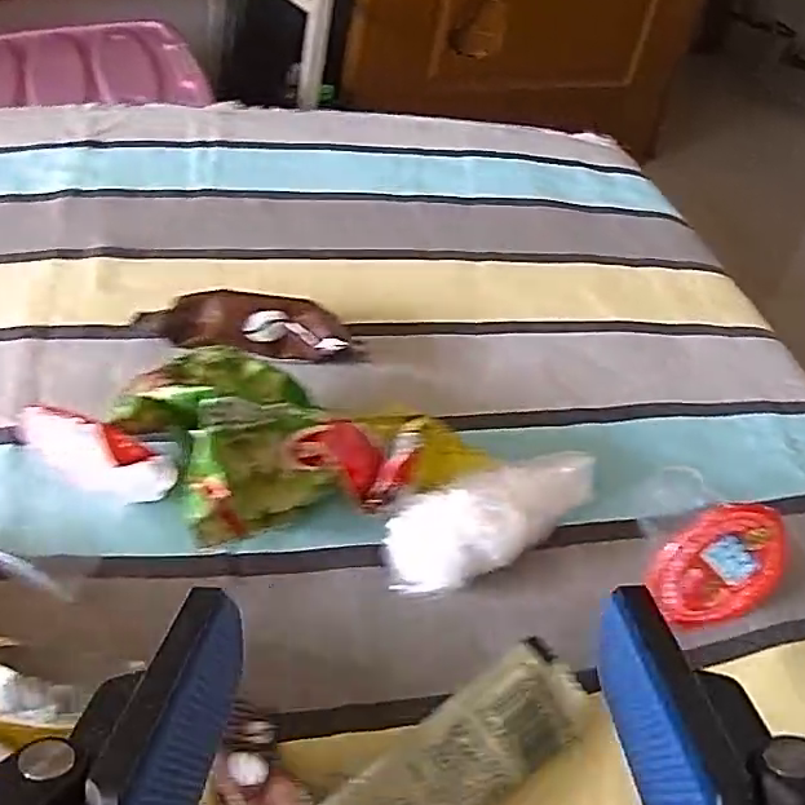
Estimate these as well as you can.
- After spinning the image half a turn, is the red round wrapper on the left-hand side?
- Yes.
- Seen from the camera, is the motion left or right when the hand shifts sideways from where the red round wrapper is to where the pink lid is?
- Left.
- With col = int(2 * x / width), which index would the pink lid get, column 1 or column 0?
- Column 0.
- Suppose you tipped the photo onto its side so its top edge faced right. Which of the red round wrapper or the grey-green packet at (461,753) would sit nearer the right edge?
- The red round wrapper.
